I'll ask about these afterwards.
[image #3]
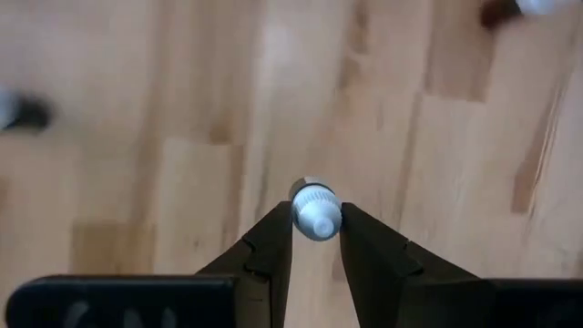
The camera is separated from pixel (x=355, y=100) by 6.4 inches.
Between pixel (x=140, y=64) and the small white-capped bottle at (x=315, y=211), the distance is 4.7 inches.
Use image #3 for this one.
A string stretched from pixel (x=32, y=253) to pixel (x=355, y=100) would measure 7.5 inches.
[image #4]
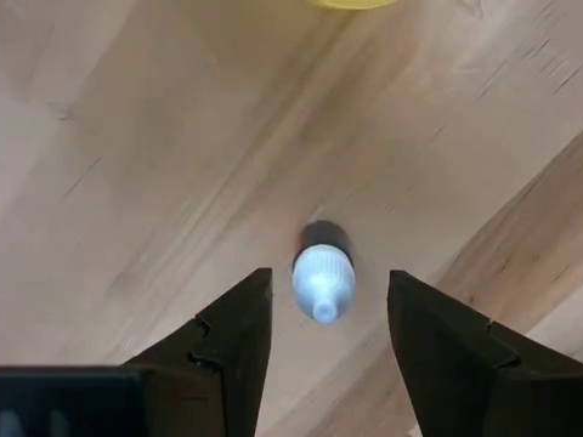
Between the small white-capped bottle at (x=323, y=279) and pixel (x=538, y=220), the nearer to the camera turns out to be the small white-capped bottle at (x=323, y=279).
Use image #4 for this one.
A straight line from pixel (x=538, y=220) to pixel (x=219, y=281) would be 4.4 inches long.
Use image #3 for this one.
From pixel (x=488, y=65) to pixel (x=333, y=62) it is 3.6 inches.
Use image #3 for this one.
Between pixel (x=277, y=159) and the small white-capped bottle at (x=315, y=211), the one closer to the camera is the small white-capped bottle at (x=315, y=211).
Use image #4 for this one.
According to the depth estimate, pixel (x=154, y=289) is 5.7 inches from the camera.
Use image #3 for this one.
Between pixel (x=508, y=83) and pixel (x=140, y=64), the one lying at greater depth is pixel (x=508, y=83).
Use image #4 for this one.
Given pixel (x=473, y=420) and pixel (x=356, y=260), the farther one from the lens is pixel (x=356, y=260).
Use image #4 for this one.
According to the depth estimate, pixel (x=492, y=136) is 4.9 inches from the camera.
